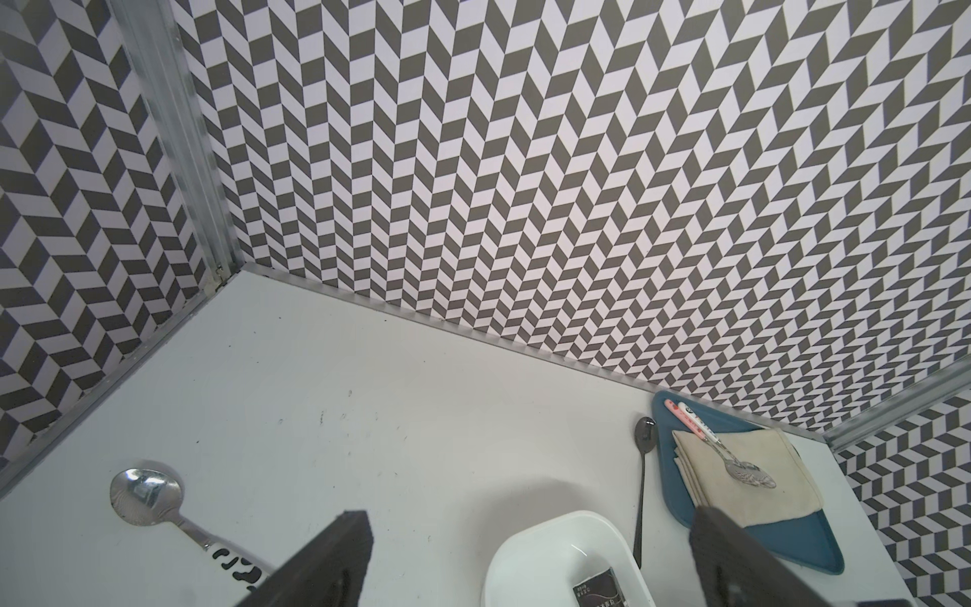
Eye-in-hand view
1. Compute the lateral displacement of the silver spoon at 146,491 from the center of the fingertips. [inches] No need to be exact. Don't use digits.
Left thirteen inches
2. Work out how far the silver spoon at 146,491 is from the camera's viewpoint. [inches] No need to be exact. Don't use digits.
Twelve inches
